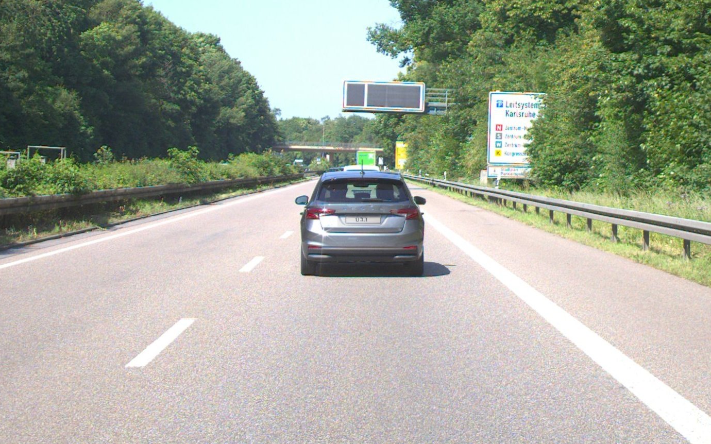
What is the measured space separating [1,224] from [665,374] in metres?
22.4

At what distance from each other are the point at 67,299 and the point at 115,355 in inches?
230

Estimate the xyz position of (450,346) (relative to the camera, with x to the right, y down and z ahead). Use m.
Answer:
(0.82, 1.07, 15.22)

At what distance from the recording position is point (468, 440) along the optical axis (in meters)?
9.97

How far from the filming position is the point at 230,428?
10427 mm

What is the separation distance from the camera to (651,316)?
721 inches

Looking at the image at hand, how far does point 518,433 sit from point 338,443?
43.9 inches

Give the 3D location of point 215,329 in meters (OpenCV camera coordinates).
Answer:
(-1.31, 1.00, 16.57)

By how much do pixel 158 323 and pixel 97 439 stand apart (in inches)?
285

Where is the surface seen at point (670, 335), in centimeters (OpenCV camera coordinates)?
(291, 104, 1630)

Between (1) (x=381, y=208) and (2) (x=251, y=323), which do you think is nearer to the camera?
(2) (x=251, y=323)

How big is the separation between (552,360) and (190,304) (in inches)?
244

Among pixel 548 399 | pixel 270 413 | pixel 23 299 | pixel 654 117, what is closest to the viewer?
pixel 270 413

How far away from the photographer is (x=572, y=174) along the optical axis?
61144mm

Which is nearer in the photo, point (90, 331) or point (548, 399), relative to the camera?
point (548, 399)

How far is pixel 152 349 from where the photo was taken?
14.8 m

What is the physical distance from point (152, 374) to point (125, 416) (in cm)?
222

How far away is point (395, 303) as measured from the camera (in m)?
19.9

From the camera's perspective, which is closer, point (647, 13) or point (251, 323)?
point (251, 323)

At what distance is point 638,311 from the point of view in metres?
19.0

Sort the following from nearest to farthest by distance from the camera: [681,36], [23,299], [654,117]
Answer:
[23,299], [681,36], [654,117]

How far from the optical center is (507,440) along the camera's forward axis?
9953 mm

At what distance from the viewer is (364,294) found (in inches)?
837
